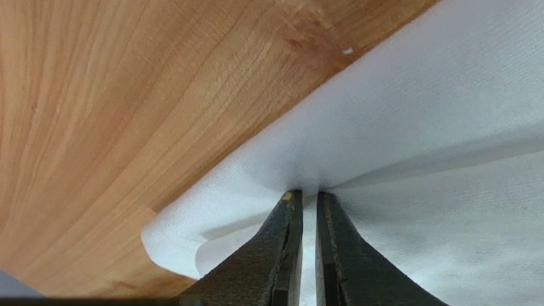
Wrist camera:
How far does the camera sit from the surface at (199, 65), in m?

About 0.134 meters from the camera.

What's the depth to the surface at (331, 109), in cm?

The surface at (331, 109) sits about 11.9 centimeters away.

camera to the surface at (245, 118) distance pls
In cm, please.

The depth is 14.2 centimeters.

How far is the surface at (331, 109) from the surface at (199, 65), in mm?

About 37 millimeters.

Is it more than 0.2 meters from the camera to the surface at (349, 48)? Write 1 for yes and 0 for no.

0

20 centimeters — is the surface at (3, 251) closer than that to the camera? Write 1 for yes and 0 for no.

0

